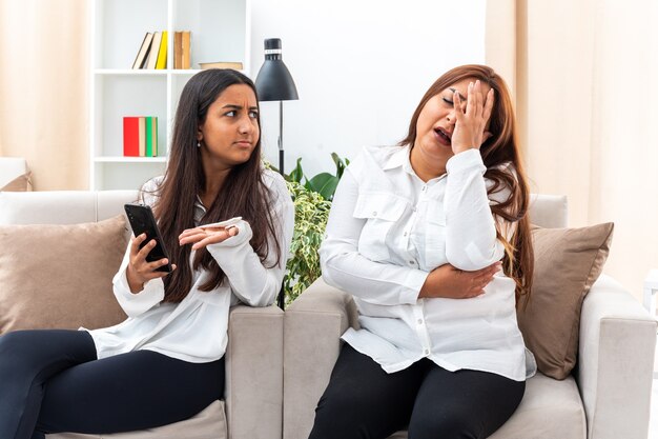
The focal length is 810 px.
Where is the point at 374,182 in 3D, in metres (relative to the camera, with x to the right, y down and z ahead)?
(0.11, -0.09, 2.02)

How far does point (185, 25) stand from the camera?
13.2 feet

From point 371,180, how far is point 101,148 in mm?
2442

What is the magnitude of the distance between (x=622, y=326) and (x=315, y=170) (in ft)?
8.02

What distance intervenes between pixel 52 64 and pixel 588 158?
2.69m

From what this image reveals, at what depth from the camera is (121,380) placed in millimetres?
1823

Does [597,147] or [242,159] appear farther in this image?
[597,147]

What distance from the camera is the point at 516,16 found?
3.87 m

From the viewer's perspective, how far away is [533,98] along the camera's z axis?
383cm

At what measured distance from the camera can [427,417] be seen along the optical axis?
5.42ft

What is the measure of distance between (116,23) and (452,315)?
9.36ft

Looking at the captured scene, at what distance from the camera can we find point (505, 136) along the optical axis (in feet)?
6.56

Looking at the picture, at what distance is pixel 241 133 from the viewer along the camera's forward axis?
2051 millimetres

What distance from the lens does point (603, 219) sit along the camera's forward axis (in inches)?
152

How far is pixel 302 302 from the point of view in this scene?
6.56ft

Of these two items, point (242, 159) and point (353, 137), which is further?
point (353, 137)

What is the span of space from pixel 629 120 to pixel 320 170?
149 centimetres

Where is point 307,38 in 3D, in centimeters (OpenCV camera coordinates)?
(-11, -90, 402)

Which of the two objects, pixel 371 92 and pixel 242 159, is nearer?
pixel 242 159

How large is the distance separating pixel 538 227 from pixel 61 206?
4.66 ft

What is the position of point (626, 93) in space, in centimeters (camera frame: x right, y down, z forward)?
(139, -59, 379)
